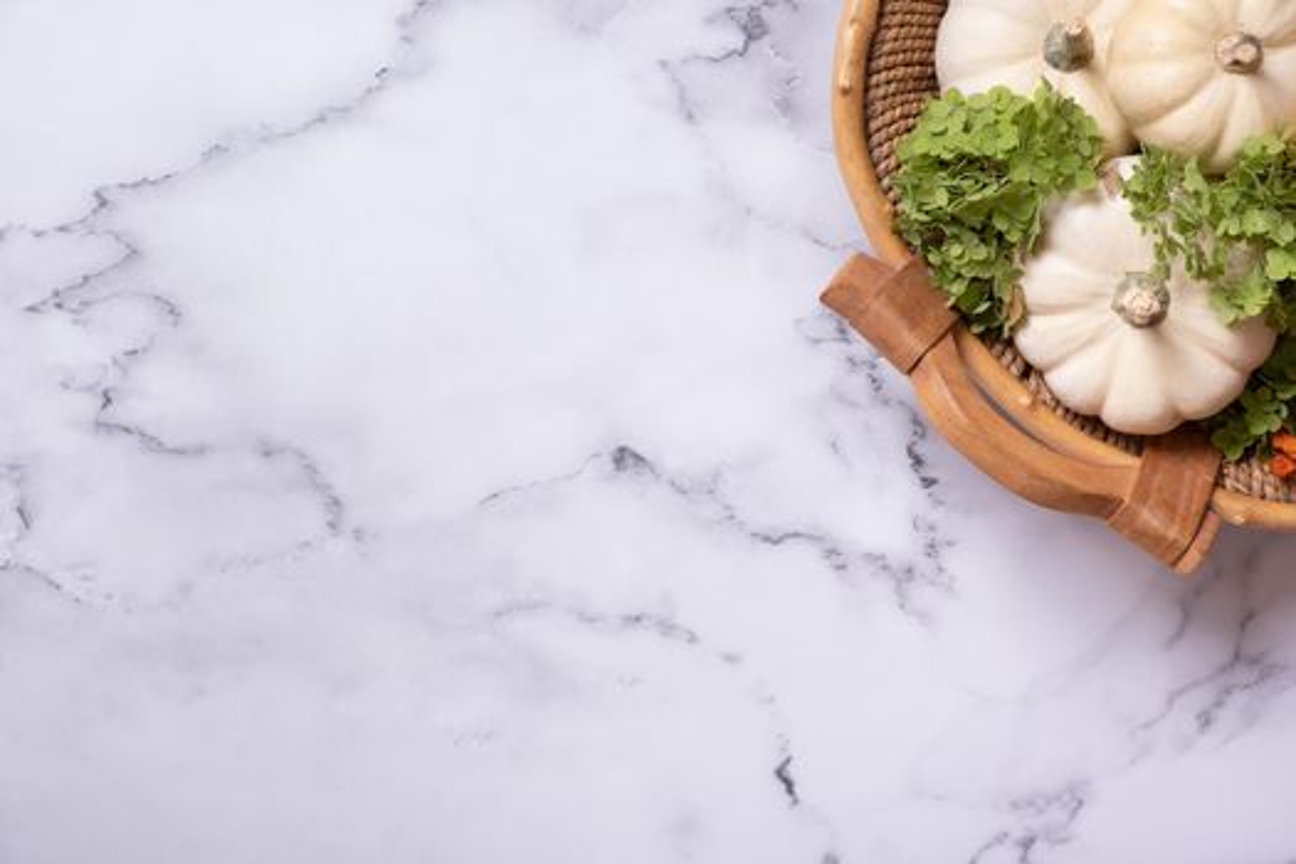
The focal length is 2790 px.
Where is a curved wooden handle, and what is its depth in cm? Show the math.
Location: (1005, 445)
Edge pixels: (833, 287), (1208, 549)
Span in the image = √((1208 - 833)² + (549 - 287)²) = 457 px
Real span ≈ 14.7 cm
Depth = focal length · real span / span in the image = 2790 · 14.7 / 457 = 89.7 cm
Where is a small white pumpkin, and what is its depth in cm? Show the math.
Location: (1129, 324)
Edge pixels: (1042, 238), (1215, 413)
Span in the image = √((1215 - 1042)² + (413 - 238)²) = 246 px
Real span ≈ 7.9 cm
Depth = focal length · real span / span in the image = 2790 · 7.9 / 246 = 89.6 cm
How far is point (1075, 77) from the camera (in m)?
0.90
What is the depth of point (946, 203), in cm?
89.4
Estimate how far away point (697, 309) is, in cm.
98.4
